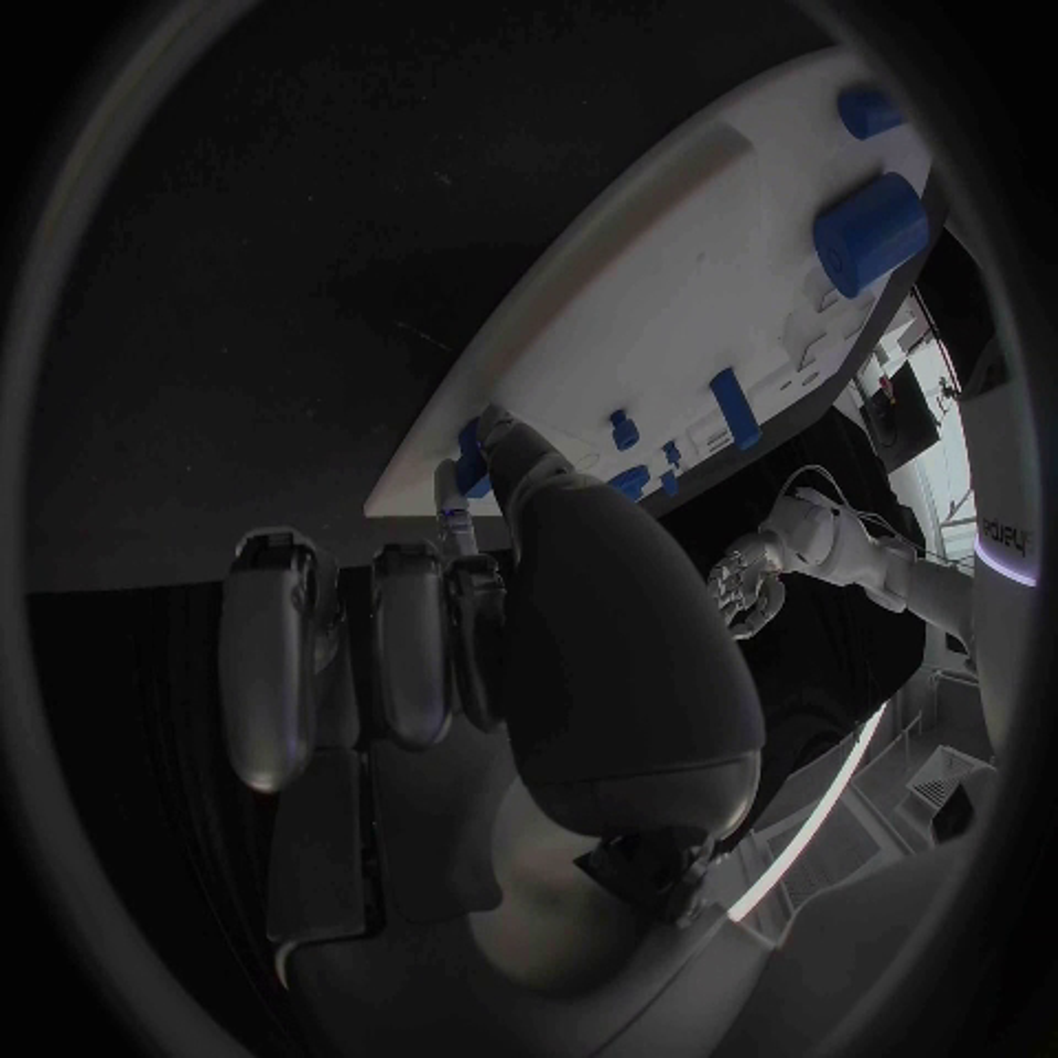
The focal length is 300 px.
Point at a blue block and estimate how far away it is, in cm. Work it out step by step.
Position in the image: (726, 386)
Edge pixels: (719, 374), (752, 444)
Span in the image = sqrt((752 - 719)^2 + (444 - 374)^2) = 77 px
Physical span ≈ 3.7 cm
Depth = focal length * physical span / span in the image = 300 * 3.7 / 77 = 14.4 cm
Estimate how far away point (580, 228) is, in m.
0.075
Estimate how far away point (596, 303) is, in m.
0.083
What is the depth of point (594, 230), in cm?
7.4
